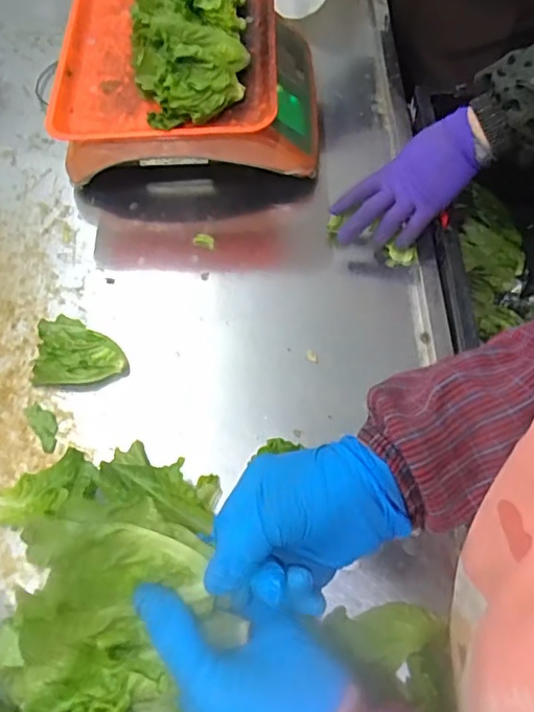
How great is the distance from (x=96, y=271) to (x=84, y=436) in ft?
0.61

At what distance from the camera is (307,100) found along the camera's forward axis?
691mm

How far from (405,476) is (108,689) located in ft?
0.66

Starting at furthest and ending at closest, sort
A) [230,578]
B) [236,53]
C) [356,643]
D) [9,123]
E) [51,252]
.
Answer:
[9,123] → [51,252] → [236,53] → [356,643] → [230,578]

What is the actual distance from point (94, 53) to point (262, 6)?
7.63 inches

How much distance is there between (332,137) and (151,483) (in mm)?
594

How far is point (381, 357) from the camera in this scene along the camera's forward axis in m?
0.59

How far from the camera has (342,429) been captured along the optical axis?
558 mm

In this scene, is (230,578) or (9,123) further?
(9,123)

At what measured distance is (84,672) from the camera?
13.94 inches

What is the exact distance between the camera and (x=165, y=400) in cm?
57.8

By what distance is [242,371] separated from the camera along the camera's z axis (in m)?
0.59

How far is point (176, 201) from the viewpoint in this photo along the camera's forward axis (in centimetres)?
72.0

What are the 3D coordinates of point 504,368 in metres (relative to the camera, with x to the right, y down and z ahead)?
(0.138, 0.007, 0.355)

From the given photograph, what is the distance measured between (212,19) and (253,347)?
1.100 feet

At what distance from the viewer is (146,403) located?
578mm

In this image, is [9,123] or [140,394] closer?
[140,394]

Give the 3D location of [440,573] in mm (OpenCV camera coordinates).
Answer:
(141, 176, 513)

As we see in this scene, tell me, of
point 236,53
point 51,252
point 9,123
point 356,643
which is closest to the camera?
point 356,643

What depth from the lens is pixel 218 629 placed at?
14.47 inches

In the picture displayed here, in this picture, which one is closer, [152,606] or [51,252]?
[152,606]

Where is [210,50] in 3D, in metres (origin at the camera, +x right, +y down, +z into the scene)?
(-0.055, -0.299, 0.560)

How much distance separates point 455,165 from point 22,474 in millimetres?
497
